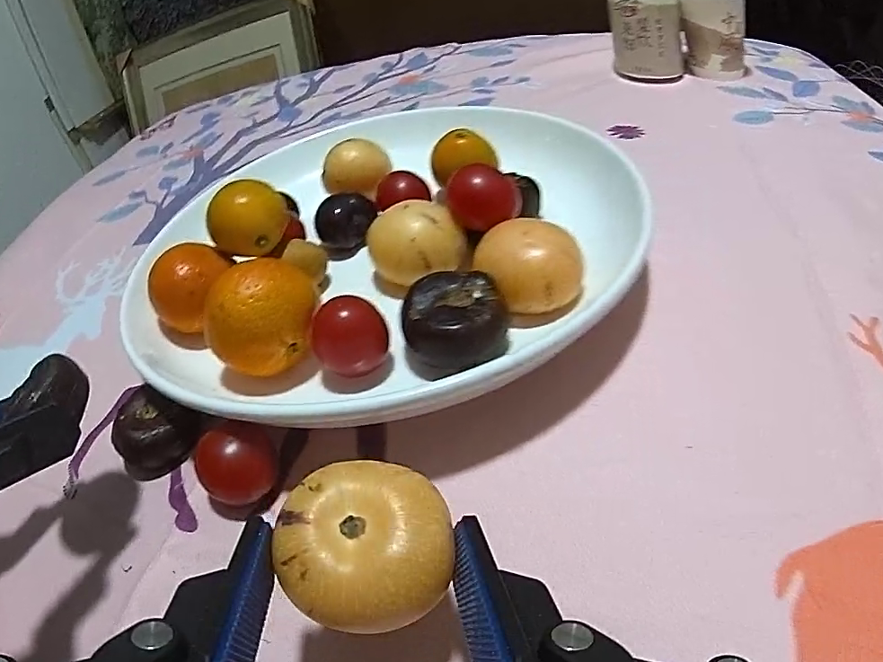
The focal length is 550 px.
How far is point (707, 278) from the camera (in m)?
0.209
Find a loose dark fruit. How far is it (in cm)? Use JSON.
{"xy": [153, 429], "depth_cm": 21.3}
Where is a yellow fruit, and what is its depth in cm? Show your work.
Location: (362, 544)
Edge pixels: (362, 460), (362, 634)
Size in the image = 634 - 460 = 174 px
Physical size: about 3.8 cm
Distance from the camera = focal length * physical size / size in the image = 550 * 3.8 / 174 = 12.0 cm
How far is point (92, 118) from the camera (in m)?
1.378
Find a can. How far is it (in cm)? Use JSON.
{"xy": [647, 28], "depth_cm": 34.3}
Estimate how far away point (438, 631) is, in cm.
14.7
